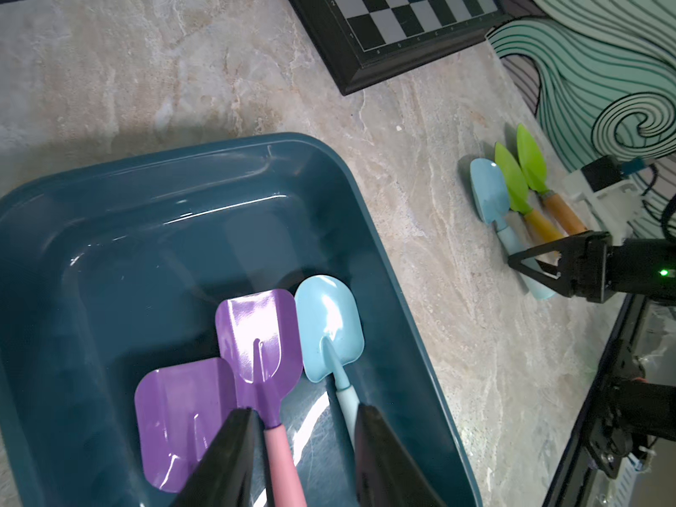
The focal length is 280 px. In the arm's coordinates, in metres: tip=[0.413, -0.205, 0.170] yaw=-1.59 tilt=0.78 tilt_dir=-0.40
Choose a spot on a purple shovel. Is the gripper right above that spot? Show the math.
Purple shovel: at (255, 321)
Where the gripper would land: (242, 369)
Offset right in the picture ≈ 0.007 m
Offset up in the picture ≈ 0.033 m
Picture right, in the arm's axes = (cos(yaw), sin(yaw)) = (cos(-1.59), sin(-1.59)) = (-0.019, -1.000)
Picture up, in the arm's axes = (-sin(yaw), cos(yaw)) = (1.000, -0.019)
Move = offset right * picture right + offset up * picture up = 0.007 * (-0.019, -1.000) + 0.033 * (1.000, -0.019) = (0.033, -0.008) m
New position = tip + move = (0.413, -0.205) + (0.033, -0.008) = (0.446, -0.213) m
Distance to move = sqrt(0.033^2 + (-0.008)^2) = 0.034 m
Lined up (within 0.02 m)? 0.034 >= 0.02, so no
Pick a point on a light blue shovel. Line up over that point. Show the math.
Light blue shovel: at (331, 335)
Where the gripper would land: (242, 369)
Offset right in the picture ≈ 0.080 m
Offset up in the picture ≈ 0.023 m
Picture right, in the arm's axes = (cos(yaw), sin(yaw)) = (cos(-1.59), sin(-1.59)) = (-0.019, -1.000)
Picture up, in the arm's axes = (-sin(yaw), cos(yaw)) = (1.000, -0.019)
Move = offset right * picture right + offset up * picture up = 0.080 * (-0.019, -1.000) + 0.023 * (1.000, -0.019) = (0.021, -0.080) m
New position = tip + move = (0.413, -0.205) + (0.021, -0.080) = (0.434, -0.285) m
Distance to move = sqrt(0.021^2 + (-0.080)^2) = 0.083 m
Lined up before moving (within 0.02 m)? 0.083 >= 0.02, so no
